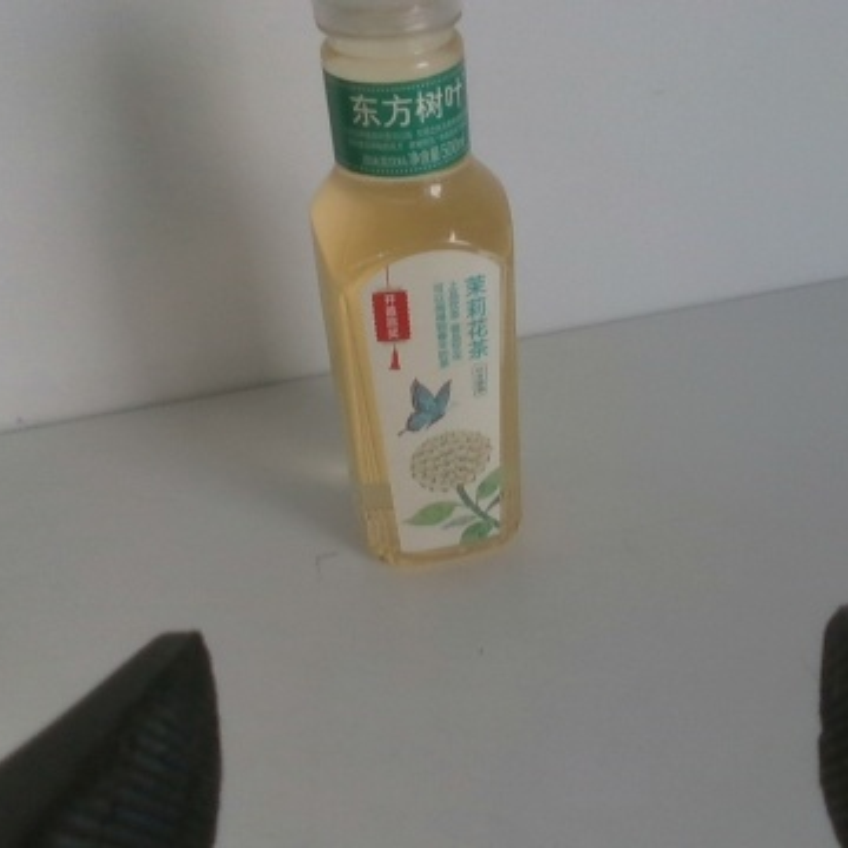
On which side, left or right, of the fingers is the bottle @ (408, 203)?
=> Left
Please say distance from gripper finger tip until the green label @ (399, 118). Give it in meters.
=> Approximately 0.218 meters
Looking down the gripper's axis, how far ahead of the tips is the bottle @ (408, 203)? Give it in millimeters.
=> Approximately 216 millimeters
